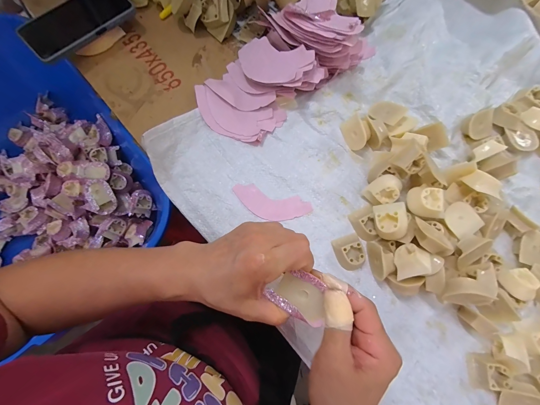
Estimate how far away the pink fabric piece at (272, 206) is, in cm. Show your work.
Edge pixels: (232, 189), (312, 211)
True size ≈ 12.5 cm
Size in pixels = sqrt((312 - 232)^2 + (211 - 189)^2) = 83 px
Focal length ≈ 250 px
Depth = focal length * true size / size in pixels = 250 * 12.5 / 83 = 37.7 cm
